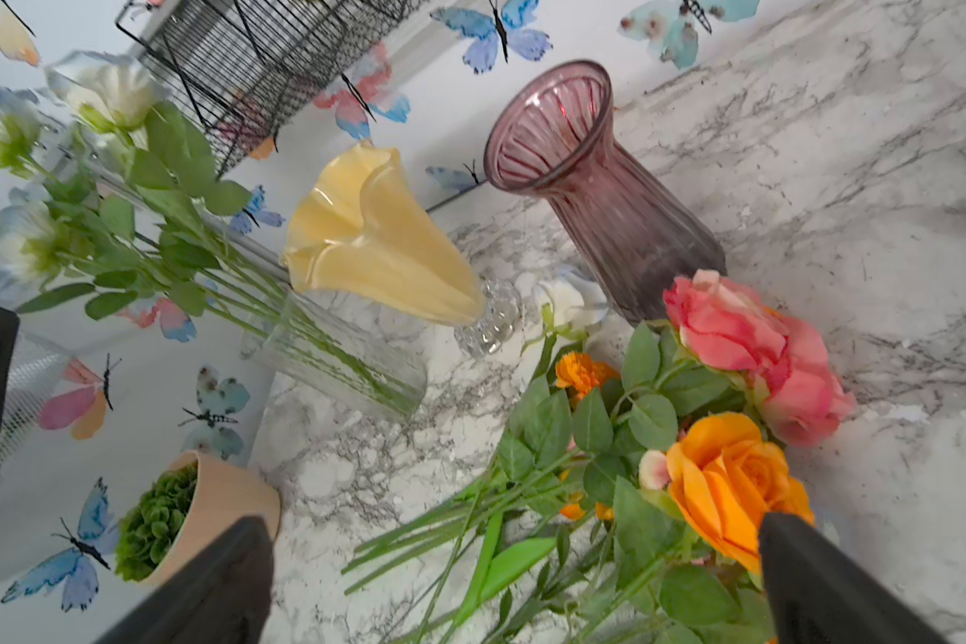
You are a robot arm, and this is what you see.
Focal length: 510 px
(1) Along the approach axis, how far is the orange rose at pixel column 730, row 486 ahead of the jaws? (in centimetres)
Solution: 12.1
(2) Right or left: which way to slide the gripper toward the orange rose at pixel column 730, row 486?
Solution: right
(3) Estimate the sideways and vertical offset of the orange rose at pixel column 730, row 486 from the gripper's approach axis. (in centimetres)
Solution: right: 11.3 / down: 12.3
